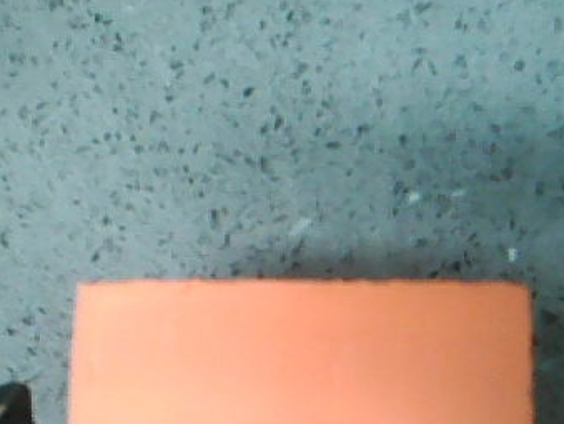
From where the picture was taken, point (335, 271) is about 16.7 cm away.
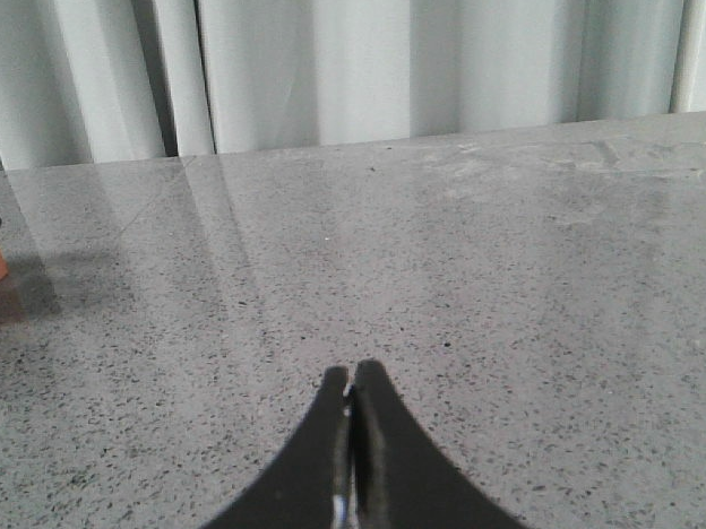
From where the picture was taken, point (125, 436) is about 23.9 cm away.
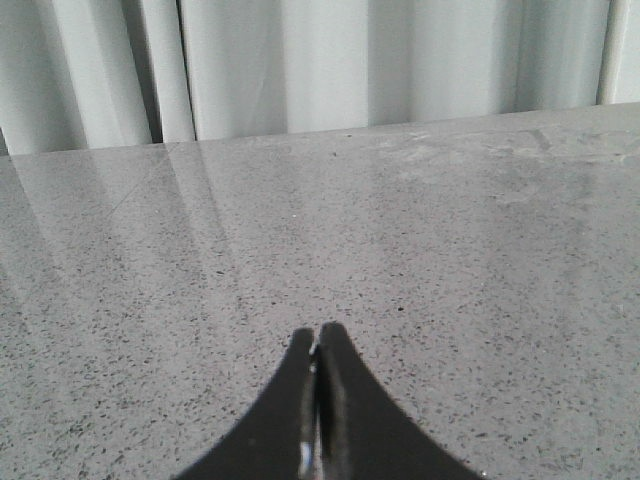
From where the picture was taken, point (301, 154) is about 56.7 cm away.
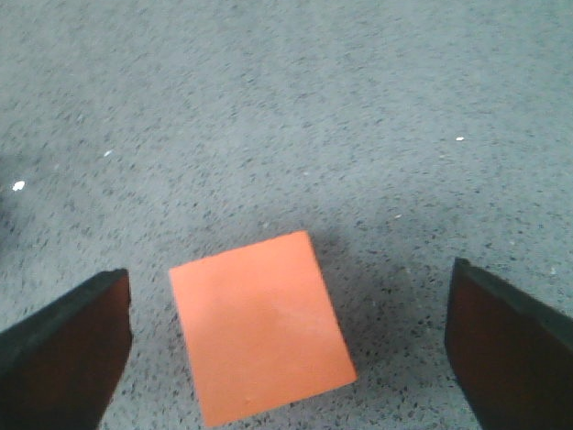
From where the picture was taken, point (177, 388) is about 22.4 cm away.
